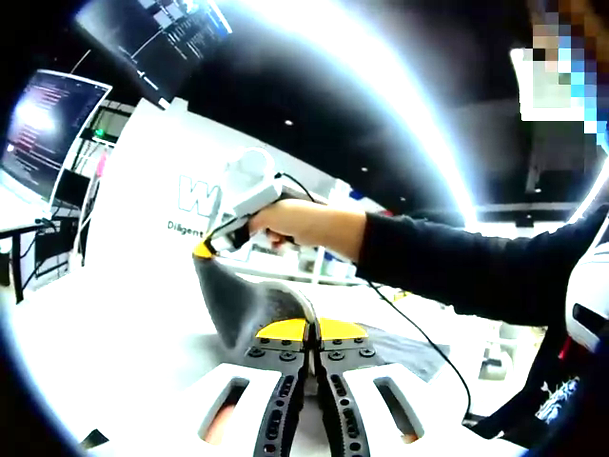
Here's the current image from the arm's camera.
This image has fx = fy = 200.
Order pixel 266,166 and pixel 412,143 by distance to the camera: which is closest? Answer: Should be pixel 266,166.
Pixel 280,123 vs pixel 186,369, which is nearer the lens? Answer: Pretty sure it's pixel 186,369.
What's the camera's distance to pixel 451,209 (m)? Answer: Depth: 4.17 m.
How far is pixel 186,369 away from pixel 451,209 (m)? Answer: Somewhere around 5.58 m.
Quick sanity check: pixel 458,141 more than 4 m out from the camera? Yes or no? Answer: no
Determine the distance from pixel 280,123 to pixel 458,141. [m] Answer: ~2.60 m
